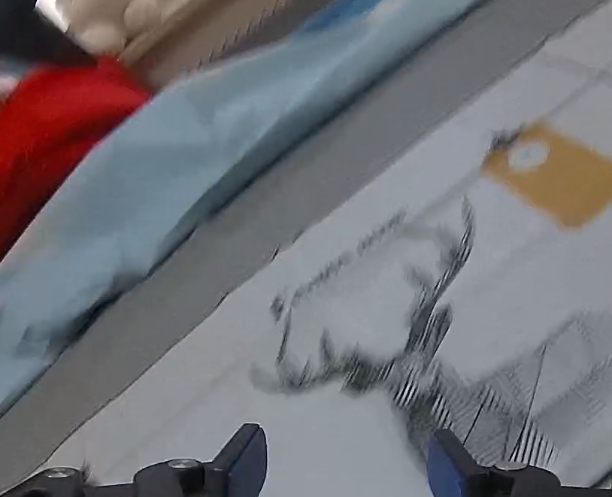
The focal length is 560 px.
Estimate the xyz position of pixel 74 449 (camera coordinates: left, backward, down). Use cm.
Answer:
(22.6, -48.4, 18.6)

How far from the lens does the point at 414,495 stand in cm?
25.2

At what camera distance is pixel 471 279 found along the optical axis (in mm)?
330

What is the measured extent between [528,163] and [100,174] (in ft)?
1.590

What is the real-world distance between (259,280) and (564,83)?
30.0cm

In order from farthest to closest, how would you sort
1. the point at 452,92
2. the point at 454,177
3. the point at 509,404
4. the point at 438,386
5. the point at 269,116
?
the point at 269,116 → the point at 452,92 → the point at 454,177 → the point at 438,386 → the point at 509,404

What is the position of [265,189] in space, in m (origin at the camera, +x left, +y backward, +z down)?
(0.042, -0.586, -0.061)

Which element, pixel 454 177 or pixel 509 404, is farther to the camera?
pixel 454 177

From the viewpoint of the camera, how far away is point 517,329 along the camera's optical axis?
11.14 inches

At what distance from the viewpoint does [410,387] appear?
0.302 metres

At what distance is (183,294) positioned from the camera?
54.1 centimetres

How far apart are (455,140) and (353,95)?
0.639 feet

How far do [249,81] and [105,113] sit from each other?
8.03 inches

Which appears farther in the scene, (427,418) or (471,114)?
(471,114)

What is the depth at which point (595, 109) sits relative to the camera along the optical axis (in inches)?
14.22

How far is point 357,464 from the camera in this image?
288 millimetres

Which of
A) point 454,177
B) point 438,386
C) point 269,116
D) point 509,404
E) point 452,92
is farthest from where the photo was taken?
point 269,116

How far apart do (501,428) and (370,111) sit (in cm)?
39.1

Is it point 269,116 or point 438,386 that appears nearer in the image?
point 438,386

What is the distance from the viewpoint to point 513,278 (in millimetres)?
309

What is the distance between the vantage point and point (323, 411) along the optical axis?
0.330 m

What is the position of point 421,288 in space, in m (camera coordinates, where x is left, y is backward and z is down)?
(-0.073, -0.350, 0.025)

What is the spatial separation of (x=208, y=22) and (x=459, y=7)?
685 mm
